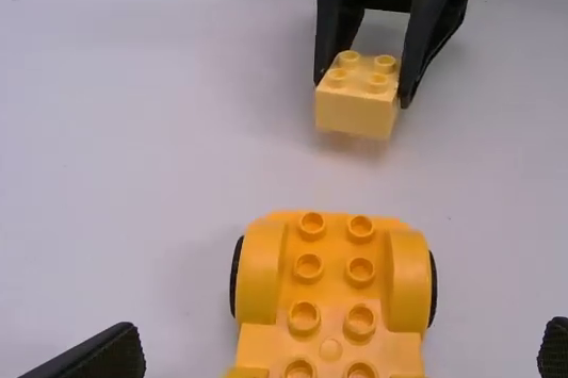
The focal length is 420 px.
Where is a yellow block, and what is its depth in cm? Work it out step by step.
Pixel: (356, 95)
Opposite edges: (317, 88), (396, 99)
Size in pixels = √((396 − 317)² + (99 − 88)²) = 80 px
Real size ≈ 3.3 cm
Depth = focal length × real size / size in pixels = 420 × 3.3 / 80 = 17.3 cm
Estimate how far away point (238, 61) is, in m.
0.238
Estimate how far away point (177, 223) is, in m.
0.163
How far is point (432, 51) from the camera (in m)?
0.199
